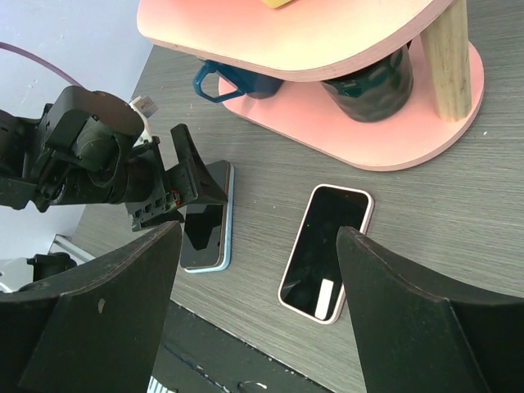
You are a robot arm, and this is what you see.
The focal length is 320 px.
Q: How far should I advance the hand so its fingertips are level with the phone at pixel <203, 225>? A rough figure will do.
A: Around 18 centimeters to go.
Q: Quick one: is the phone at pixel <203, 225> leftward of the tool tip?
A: yes
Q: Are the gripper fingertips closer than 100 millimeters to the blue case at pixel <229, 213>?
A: no
